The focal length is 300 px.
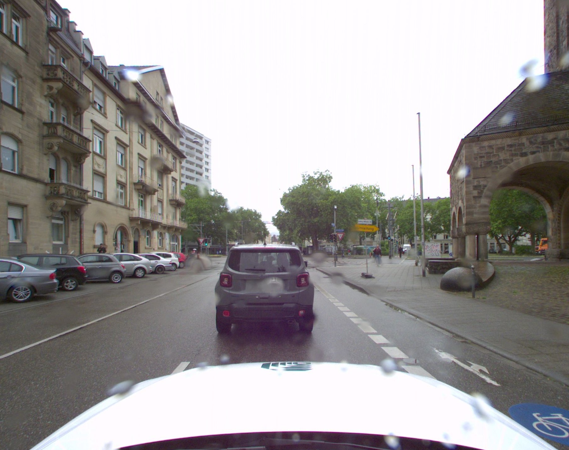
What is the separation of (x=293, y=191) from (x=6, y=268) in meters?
69.1

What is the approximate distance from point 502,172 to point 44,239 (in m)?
25.6

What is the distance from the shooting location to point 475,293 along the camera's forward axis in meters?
9.29

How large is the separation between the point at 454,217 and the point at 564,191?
18.1 ft

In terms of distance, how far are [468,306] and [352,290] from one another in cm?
451

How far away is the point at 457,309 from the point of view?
724cm

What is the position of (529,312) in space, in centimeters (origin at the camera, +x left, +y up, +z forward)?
(-552, -196, 680)

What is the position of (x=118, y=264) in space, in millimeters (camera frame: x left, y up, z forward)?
(8662, -2053, 15636)

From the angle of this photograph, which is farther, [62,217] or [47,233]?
[62,217]

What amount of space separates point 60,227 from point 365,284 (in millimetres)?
20505

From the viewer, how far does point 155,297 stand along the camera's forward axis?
10.2 m

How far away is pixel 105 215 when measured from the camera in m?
25.3

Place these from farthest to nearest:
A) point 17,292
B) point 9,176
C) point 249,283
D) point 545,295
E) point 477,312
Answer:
point 9,176 > point 17,292 > point 545,295 > point 477,312 > point 249,283

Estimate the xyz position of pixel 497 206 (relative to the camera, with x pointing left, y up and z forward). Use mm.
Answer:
(-39130, 3133, 56812)

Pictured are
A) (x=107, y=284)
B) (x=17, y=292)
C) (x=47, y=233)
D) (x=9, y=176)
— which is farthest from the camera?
(x=47, y=233)

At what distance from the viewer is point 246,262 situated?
16.6 ft

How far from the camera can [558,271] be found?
12004 mm

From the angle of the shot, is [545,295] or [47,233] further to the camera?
[47,233]

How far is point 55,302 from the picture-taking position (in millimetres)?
10006

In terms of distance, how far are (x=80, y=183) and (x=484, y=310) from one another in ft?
82.4

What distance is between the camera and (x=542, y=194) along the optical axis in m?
19.0

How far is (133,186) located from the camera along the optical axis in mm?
30688

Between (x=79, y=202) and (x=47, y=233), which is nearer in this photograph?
(x=47, y=233)
